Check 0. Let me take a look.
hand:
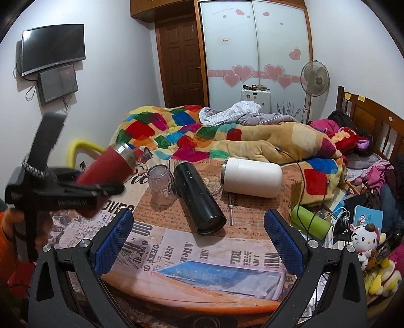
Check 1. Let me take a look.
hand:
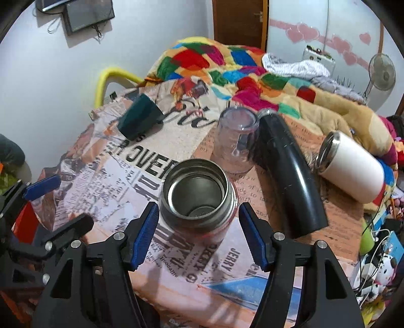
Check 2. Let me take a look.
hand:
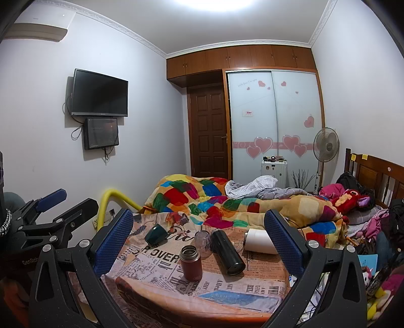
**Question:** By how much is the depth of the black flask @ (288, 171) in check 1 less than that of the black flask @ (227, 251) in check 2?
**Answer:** 26.9 cm

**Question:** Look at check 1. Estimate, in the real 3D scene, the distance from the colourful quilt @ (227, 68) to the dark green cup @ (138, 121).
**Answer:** roughly 64.1 cm

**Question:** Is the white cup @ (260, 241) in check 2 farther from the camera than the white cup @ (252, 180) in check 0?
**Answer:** yep

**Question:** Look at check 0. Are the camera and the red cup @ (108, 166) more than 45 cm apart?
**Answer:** nope

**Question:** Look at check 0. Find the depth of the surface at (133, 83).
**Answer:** roughly 192.8 cm

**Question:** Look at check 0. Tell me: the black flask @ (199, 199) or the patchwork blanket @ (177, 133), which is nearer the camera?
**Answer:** the black flask

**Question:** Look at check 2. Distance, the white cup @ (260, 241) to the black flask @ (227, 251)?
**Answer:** roughly 11.7 cm

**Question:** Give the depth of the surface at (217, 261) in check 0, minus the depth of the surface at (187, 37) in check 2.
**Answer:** -148.7 cm

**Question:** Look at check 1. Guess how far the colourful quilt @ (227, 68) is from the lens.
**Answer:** roughly 68.0 cm

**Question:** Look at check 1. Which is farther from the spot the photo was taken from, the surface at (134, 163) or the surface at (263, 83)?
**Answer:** the surface at (263, 83)

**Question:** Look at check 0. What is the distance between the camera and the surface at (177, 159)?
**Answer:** roughly 66.8 cm

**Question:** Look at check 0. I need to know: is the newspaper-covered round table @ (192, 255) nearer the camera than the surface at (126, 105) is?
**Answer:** yep

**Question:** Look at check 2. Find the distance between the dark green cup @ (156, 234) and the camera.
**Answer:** roughly 57.5 cm

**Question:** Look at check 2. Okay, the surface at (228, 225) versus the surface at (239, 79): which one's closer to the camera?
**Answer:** the surface at (228, 225)

